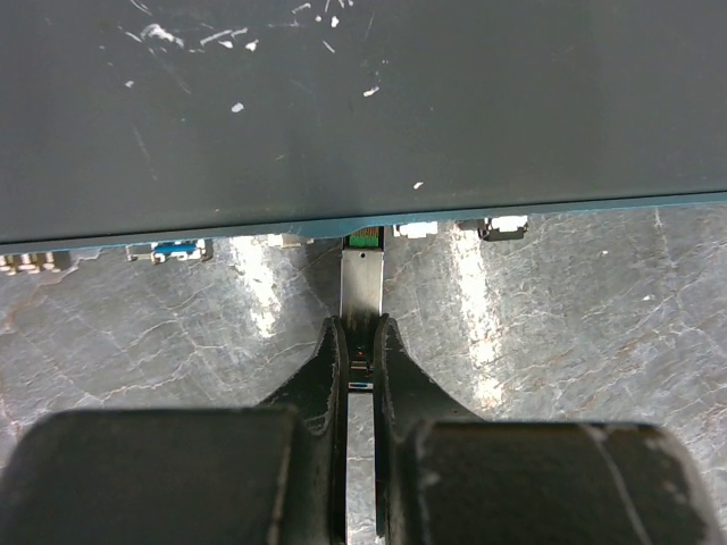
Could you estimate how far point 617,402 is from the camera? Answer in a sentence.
The estimated depth of point 617,402 from the camera is 17.5 cm.
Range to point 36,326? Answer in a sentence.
The camera is separated from point 36,326 by 15.2 cm.
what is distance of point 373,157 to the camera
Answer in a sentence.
Along the camera's viewing axis, point 373,157 is 10.8 cm out.
